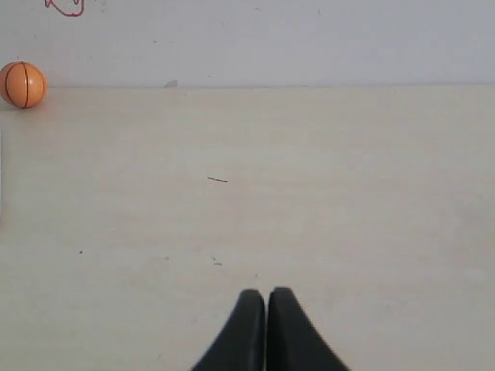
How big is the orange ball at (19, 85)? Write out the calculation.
True span ≈ 5.8 cm
Endpoints: (5, 100), (37, 69)
Apparent span = √((37 − 5)² + (100 − 69)²) = 45 px
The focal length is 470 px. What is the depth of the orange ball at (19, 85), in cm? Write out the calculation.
Distance from the camera = focal length × true span ÷ apparent span = 470 × 5.8 ÷ 45 = 60.6 cm
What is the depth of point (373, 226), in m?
0.421
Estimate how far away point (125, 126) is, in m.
0.597
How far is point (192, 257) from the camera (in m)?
0.397
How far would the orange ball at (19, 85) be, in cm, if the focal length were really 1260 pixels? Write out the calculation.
Distance from the camera = focal length × true span ÷ apparent span = 1260 × 5.8 ÷ 45 = 162.4 cm
